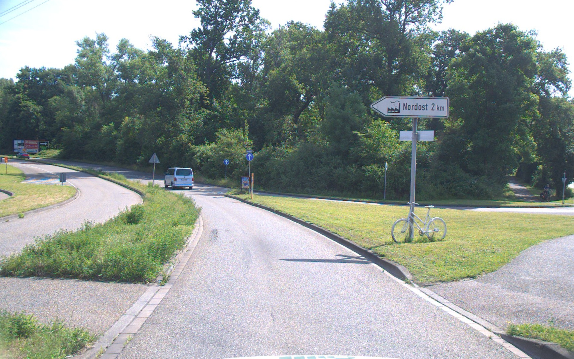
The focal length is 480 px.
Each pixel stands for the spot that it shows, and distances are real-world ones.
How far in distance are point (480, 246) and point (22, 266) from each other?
9.91 meters

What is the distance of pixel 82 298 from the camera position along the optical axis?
251 inches

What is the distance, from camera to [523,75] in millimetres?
43462

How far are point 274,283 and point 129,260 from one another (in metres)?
2.33

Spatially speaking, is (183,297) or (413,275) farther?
(413,275)

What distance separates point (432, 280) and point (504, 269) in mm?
1847

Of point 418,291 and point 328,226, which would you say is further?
point 328,226

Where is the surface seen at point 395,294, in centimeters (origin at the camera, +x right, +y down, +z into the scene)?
(157, 171, 731)

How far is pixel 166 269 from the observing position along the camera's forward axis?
8199 mm

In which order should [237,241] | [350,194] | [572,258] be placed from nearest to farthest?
[572,258] → [237,241] → [350,194]

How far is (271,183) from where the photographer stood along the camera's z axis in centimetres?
4969

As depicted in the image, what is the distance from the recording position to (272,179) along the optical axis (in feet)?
164

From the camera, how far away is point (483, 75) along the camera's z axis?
1702 inches

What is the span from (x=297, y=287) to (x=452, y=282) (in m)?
2.47

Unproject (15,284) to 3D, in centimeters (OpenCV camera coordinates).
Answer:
(-383, 142, 668)

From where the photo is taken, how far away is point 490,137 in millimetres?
43504

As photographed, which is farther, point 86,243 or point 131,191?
point 131,191

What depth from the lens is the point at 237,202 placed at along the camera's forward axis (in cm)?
3207

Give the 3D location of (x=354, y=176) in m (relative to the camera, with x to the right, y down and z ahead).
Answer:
(5.55, -0.04, 42.88)

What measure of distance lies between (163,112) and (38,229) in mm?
59319

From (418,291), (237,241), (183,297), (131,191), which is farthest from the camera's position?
(131,191)

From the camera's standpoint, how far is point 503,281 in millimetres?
7996

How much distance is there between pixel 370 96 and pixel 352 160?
11.6 meters
